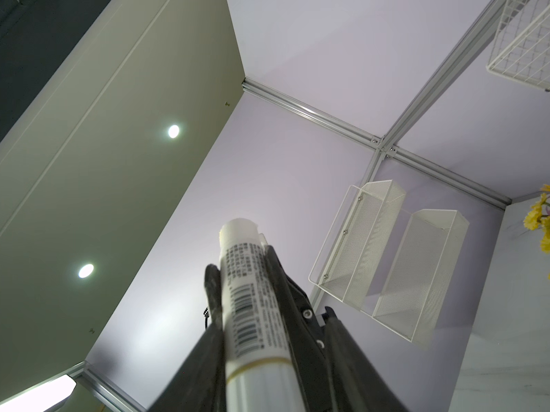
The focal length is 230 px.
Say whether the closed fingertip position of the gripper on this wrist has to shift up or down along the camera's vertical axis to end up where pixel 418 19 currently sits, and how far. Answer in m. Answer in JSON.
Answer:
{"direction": "up", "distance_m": 0.375}

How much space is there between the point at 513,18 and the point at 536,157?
1.288 feet

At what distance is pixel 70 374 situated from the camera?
640 mm

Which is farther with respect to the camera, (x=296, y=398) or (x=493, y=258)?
(x=493, y=258)

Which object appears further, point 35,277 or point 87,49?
point 35,277

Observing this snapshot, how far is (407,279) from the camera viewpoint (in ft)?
2.246

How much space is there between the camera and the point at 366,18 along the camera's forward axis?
468 millimetres

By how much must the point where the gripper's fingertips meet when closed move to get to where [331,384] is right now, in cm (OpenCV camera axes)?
(2.2, 1.4, -0.8)

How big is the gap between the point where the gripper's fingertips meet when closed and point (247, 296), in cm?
1.8

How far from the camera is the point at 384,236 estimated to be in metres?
0.617

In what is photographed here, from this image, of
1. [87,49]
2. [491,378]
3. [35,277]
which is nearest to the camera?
[491,378]

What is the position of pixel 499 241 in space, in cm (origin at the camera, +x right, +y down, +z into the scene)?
(64.5, 9.3, 67.5)

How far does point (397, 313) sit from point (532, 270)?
31.4 centimetres

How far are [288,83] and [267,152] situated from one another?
0.224 m

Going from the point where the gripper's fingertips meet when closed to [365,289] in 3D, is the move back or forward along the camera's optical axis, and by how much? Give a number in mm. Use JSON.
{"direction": "forward", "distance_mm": 497}

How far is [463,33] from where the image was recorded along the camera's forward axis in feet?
1.354

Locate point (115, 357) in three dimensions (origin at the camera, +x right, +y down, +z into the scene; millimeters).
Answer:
(-495, 437, 718)

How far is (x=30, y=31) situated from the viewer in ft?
3.918

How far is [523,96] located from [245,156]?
70.6 cm

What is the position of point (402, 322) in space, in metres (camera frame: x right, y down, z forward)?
(0.344, 0.294, 0.637)

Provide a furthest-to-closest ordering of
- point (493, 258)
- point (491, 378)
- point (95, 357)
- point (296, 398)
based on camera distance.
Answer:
point (95, 357) > point (493, 258) > point (491, 378) > point (296, 398)

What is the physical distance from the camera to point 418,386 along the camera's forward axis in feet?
2.155

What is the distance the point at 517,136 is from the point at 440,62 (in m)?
0.262

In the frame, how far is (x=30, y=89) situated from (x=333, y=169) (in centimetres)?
175.9

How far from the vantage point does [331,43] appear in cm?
55.8

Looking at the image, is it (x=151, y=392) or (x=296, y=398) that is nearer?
(x=296, y=398)

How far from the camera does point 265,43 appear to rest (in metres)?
0.658
